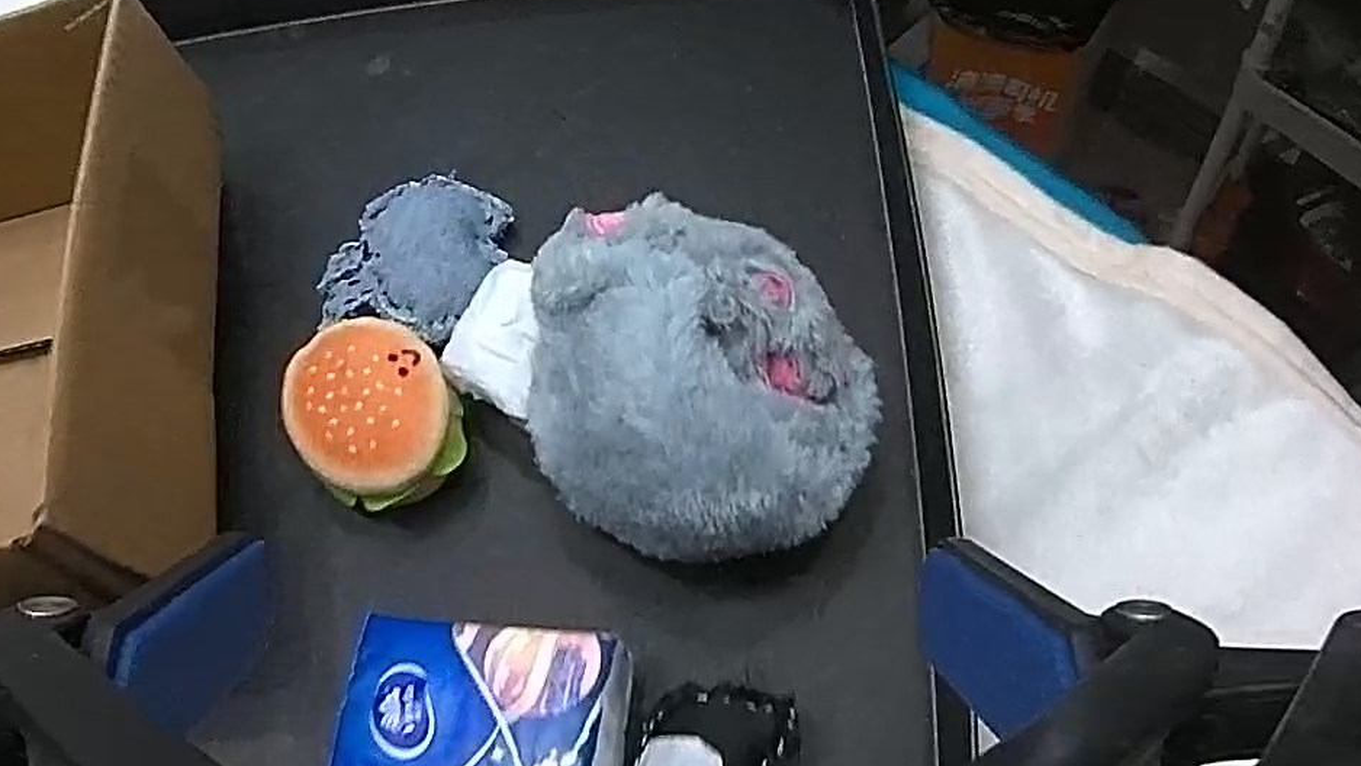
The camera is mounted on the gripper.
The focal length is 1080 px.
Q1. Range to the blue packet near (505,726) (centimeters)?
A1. 25.2 centimeters or so.

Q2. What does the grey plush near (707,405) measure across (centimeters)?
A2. It's about 9.0 centimeters across.

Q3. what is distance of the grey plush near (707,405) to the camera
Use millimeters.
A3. Approximately 250 millimeters.

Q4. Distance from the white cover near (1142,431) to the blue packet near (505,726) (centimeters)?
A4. 19.5 centimeters or so.

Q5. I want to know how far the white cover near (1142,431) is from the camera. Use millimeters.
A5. Its depth is about 284 millimeters.

